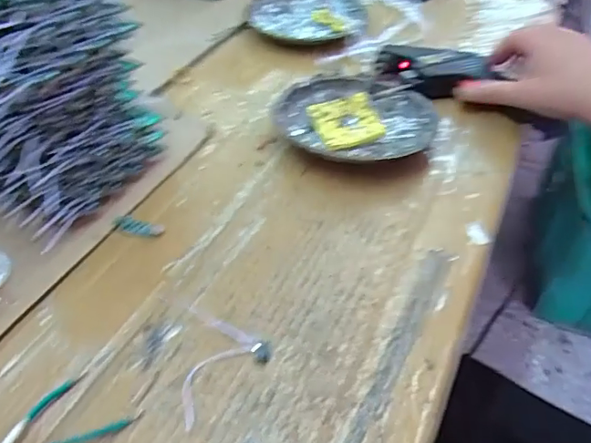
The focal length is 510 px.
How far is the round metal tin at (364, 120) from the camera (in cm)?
48.2
